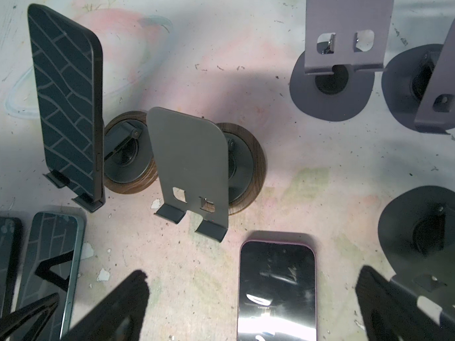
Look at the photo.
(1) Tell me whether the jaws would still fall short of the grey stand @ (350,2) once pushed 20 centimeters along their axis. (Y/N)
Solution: N.
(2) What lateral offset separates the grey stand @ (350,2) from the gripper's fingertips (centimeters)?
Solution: 7.4 right
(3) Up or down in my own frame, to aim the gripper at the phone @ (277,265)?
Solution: down
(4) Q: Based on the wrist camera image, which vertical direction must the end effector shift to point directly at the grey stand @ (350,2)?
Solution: up
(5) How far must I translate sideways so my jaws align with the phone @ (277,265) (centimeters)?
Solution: 2.8 right
